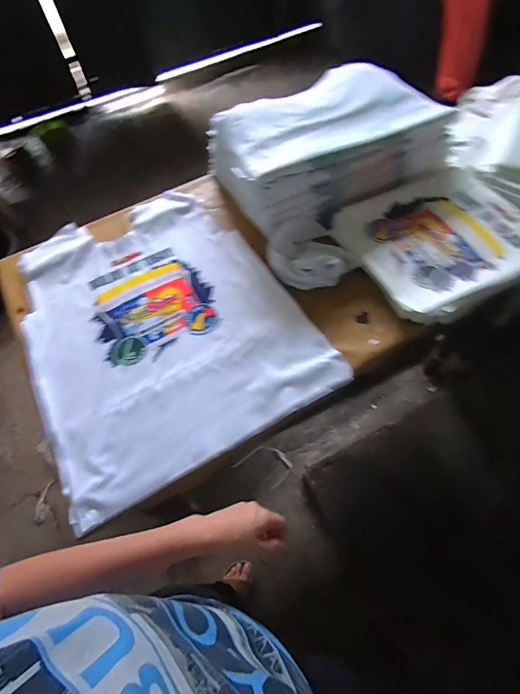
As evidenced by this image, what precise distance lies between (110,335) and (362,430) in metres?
0.995

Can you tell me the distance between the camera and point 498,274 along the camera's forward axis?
2.431 ft

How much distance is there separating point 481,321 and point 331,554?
1004 millimetres

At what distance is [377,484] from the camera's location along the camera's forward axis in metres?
1.082

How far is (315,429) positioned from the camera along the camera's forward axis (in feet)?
4.605

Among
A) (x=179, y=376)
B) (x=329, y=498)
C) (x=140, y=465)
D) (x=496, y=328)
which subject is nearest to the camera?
(x=140, y=465)

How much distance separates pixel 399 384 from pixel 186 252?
103.7 centimetres

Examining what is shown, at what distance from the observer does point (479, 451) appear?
1.148 m

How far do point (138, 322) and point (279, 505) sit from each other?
83.0 centimetres

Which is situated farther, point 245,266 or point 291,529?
point 291,529

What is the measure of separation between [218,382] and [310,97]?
0.772 metres

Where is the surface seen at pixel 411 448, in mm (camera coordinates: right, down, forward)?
(533, 357, 1254)

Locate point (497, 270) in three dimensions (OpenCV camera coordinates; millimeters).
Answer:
(500, -162, 751)

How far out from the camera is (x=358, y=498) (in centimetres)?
107.9

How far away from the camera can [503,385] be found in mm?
1231

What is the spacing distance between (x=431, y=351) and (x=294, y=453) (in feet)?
2.174

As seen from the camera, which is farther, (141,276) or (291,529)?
(291,529)

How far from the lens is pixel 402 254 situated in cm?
80.0

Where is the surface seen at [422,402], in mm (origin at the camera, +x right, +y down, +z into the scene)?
(632, 217, 1385)

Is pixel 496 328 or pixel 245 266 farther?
pixel 496 328

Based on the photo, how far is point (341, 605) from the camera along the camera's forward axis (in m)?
0.883

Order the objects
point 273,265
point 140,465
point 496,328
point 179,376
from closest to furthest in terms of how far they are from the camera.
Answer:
point 140,465 → point 179,376 → point 273,265 → point 496,328

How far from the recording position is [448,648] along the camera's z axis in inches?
26.39
